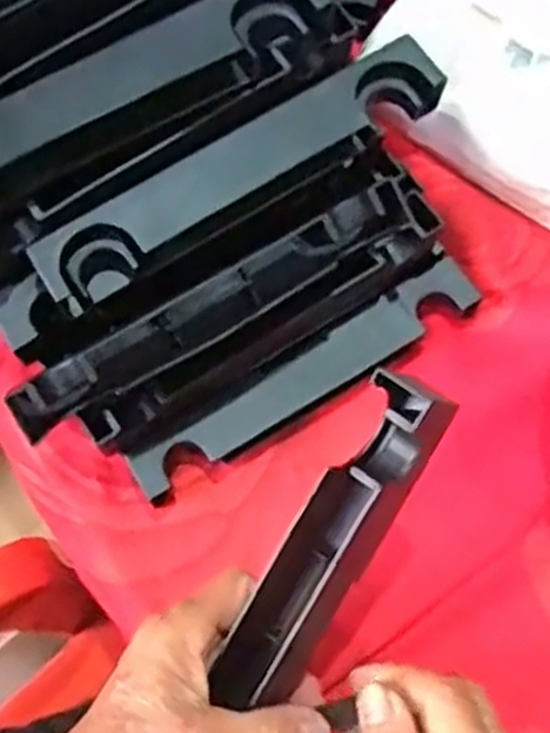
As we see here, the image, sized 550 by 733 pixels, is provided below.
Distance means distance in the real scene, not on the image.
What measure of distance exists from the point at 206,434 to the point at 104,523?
0.240ft

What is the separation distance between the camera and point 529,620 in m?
0.406

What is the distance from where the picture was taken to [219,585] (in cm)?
34.6

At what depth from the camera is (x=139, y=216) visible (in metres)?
0.355

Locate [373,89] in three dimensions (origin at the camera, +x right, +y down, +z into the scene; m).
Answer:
(0.043, -0.123, 0.381)

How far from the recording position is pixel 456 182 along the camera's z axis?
464 millimetres

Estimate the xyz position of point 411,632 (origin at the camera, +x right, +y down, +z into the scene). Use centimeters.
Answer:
(6.6, 12.9, 41.3)

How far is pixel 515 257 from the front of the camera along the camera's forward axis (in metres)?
0.454

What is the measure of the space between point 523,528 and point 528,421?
0.053 m

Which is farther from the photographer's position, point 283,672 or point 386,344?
point 386,344

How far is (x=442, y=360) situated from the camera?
441mm

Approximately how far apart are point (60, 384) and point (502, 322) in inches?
8.88

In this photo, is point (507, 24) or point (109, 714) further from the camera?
point (507, 24)

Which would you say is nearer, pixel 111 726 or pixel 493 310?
pixel 111 726

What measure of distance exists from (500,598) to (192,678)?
0.169 metres

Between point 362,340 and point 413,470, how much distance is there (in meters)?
0.124

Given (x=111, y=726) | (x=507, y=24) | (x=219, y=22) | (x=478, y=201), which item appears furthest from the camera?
(x=478, y=201)

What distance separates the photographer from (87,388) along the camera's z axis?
14.62 inches

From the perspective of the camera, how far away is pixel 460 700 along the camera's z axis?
0.313 m

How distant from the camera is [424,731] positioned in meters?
0.312

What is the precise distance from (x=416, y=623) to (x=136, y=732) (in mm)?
164

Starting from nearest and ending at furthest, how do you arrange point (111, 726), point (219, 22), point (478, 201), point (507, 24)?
point (111, 726) → point (219, 22) → point (507, 24) → point (478, 201)

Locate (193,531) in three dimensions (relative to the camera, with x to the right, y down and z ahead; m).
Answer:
(-0.040, 0.082, 0.419)
